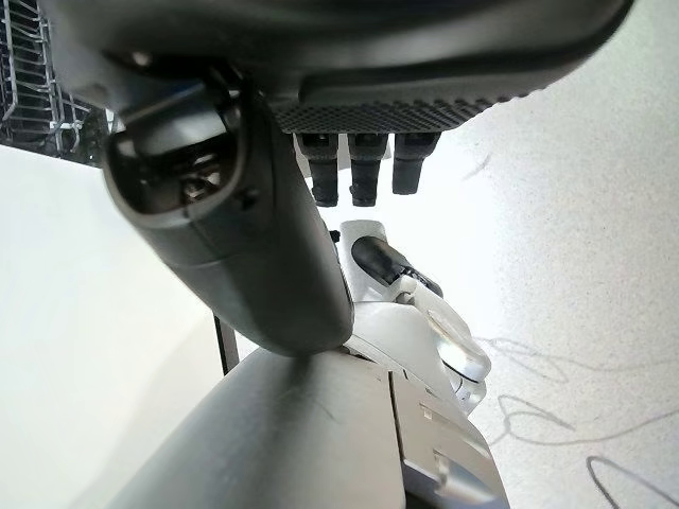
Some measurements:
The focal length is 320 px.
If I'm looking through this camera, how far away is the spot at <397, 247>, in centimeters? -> 67.6 centimeters
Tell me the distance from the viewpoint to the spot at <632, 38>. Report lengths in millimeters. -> 578 millimeters
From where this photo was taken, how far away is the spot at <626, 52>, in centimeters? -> 58.1 centimeters
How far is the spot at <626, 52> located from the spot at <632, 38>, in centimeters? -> 2.8 centimeters
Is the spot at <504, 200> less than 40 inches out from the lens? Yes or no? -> yes
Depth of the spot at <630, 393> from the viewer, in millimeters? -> 606 millimeters
